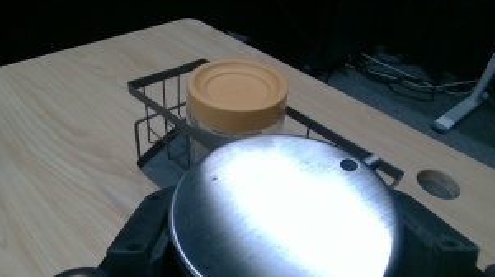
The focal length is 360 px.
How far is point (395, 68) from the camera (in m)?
2.024
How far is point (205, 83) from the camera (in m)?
0.283
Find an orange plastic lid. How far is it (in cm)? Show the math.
Pixel: (236, 88)
Opposite edges: (188, 96), (286, 96)
Apparent span = 286 - 188 = 98 px
Physical span ≈ 7.3 cm
Distance from the camera = focal length * physical span / apparent span = 360 * 7.3 / 98 = 26.8 cm
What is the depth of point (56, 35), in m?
1.518
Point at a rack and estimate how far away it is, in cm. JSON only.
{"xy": [155, 155], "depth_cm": 39.5}
